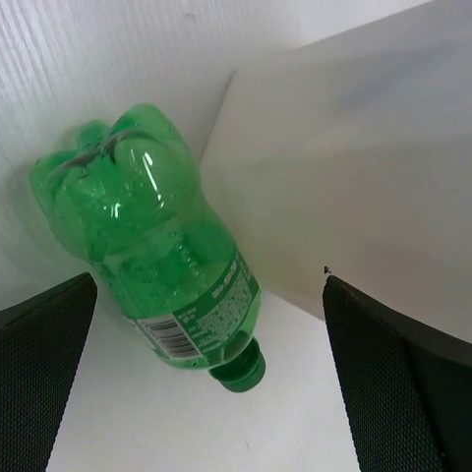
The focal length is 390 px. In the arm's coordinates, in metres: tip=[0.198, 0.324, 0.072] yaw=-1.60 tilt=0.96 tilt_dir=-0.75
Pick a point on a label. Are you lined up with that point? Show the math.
Label: at (196, 329)
Spot straight below the gripper: (200, 282)
Offset right in the image ≈ -0.001 m
Offset up in the image ≈ -0.021 m
Image right, in the arm's axes = (cos(yaw), sin(yaw)) = (cos(-1.60), sin(-1.60)) = (-0.029, -1.000)
Image up, in the arm's axes = (-sin(yaw), cos(yaw)) = (1.000, -0.029)
Move = offset right × image right + offset up × image up = -0.001 × (-0.029, -1.000) + (-0.021) × (1.000, -0.029) = (-0.021, 0.002) m
New position = tip + move = (0.198, 0.324) + (-0.021, 0.002) = (0.177, 0.326) m
Length of the move = √((-0.021)² + 0.002²) = 0.021 m
Lined up (within 0.02 m)? 0.021 ≥ 0.02, so no
